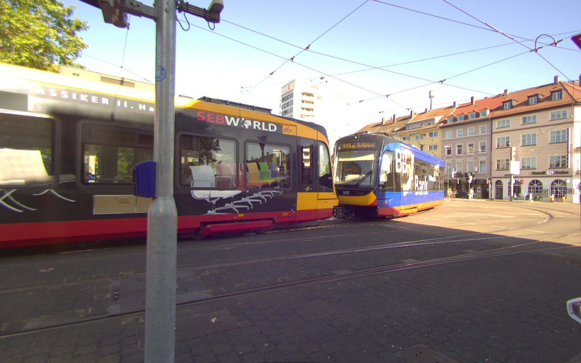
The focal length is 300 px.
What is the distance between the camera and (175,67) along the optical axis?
1575 millimetres

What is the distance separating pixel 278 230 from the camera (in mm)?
8600

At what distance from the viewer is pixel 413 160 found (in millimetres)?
14285

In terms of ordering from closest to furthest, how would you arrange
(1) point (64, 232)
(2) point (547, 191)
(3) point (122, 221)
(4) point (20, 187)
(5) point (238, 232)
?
1. (4) point (20, 187)
2. (1) point (64, 232)
3. (3) point (122, 221)
4. (5) point (238, 232)
5. (2) point (547, 191)

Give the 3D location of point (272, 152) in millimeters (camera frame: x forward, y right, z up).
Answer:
(11099, -752, 1117)

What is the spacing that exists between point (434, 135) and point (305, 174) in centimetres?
6387

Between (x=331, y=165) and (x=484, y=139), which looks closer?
(x=331, y=165)

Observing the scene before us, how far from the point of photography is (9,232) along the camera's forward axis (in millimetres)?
5020

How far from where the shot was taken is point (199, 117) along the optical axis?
7.02 meters

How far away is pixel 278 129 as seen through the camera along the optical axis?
330 inches

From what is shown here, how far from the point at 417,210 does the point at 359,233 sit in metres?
9.26

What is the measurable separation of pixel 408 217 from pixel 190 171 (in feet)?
31.0

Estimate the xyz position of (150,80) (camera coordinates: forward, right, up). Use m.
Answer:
(1.58, -0.76, 0.53)

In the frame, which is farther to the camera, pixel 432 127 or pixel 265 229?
pixel 432 127

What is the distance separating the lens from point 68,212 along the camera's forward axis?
5479mm

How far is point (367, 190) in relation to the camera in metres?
11.0

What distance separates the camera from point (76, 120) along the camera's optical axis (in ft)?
18.3

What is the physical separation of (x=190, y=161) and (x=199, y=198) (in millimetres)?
847

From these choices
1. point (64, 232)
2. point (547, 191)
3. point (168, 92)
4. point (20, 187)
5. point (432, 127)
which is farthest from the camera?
point (432, 127)

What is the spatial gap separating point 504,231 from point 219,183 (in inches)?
337

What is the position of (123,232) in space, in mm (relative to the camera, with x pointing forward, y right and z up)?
(6097, -3462, -963)

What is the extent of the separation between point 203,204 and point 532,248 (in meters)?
7.65

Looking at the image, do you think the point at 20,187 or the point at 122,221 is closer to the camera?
the point at 20,187
